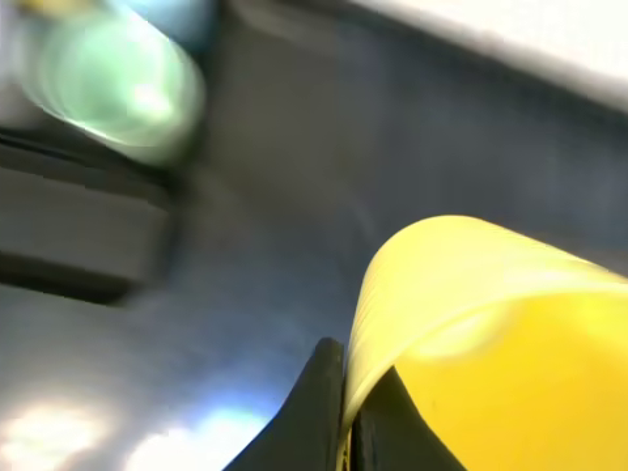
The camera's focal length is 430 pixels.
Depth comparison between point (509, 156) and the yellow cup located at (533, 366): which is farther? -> Point (509, 156)
